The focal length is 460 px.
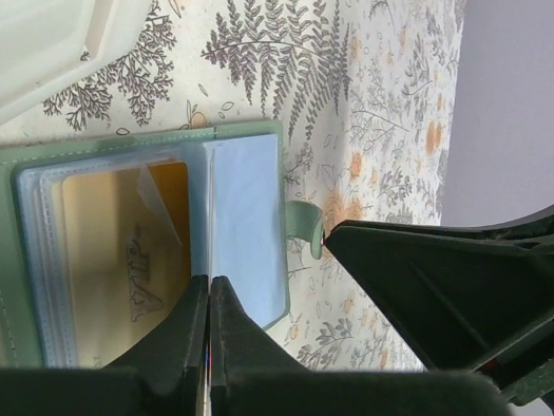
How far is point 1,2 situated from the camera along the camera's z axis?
0.070 meters

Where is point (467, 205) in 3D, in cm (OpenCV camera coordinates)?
(26.2, -0.3, 67.0)

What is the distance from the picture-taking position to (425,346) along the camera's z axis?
0.205 metres

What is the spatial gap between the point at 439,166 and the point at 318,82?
0.365m

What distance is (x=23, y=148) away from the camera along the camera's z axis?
0.384 ft

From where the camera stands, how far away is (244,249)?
0.654 ft

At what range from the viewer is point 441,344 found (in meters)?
0.204

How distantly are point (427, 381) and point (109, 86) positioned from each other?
13.6 centimetres

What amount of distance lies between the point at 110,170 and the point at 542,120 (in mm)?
645

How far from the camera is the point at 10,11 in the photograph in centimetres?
7.1

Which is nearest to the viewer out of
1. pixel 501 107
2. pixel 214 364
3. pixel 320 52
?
pixel 214 364

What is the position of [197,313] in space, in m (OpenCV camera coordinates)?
(-0.019, 0.025, 0.107)

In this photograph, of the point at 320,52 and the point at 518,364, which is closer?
the point at 518,364

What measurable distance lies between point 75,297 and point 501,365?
17.1 centimetres

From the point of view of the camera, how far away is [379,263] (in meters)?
0.211

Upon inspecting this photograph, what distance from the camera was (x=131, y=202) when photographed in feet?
0.464

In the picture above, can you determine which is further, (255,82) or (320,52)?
(320,52)

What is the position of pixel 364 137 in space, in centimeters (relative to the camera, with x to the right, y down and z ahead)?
(6.4, -5.2, 35.3)

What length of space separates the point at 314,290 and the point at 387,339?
203 millimetres

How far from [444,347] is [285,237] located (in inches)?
3.41

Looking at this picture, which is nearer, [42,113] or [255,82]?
[42,113]

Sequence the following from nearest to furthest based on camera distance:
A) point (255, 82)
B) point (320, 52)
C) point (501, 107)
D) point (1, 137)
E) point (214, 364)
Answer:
point (214, 364) → point (1, 137) → point (255, 82) → point (320, 52) → point (501, 107)

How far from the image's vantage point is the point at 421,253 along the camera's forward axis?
0.204 metres
